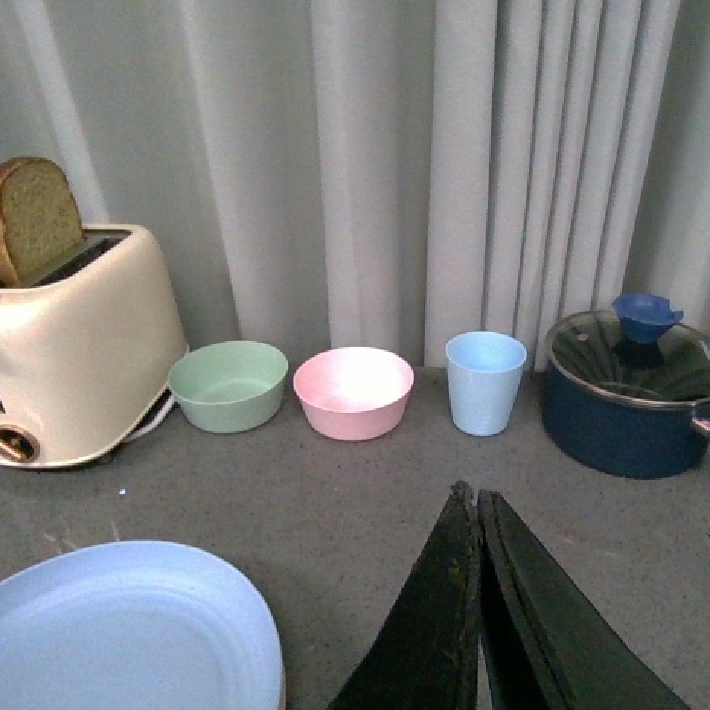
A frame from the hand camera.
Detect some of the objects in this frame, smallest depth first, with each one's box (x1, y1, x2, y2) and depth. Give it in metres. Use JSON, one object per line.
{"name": "blue cup", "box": [445, 331, 527, 436], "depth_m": 0.609}
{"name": "pink bowl", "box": [293, 347, 414, 442], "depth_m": 0.632}
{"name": "green bowl", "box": [168, 341, 288, 433], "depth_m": 0.645}

